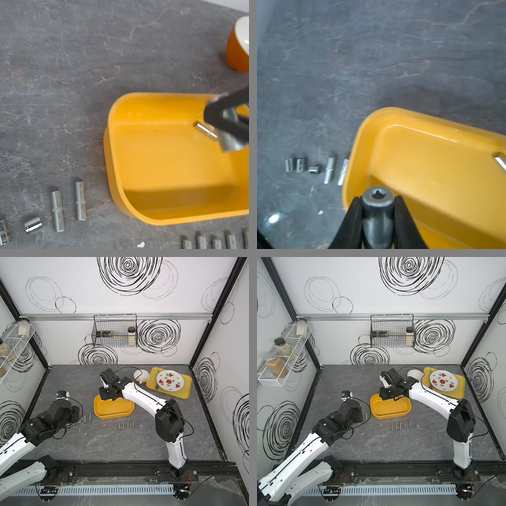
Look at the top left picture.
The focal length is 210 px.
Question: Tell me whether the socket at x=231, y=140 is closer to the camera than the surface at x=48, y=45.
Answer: yes

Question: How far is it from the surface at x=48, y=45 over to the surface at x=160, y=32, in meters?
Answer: 0.241 meters

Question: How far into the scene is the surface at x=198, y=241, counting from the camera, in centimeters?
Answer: 32.8 centimeters

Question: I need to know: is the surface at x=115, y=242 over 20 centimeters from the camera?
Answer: yes

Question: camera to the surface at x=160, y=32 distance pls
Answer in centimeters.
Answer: 48.7 centimeters

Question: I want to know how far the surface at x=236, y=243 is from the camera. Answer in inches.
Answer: 14.0 inches

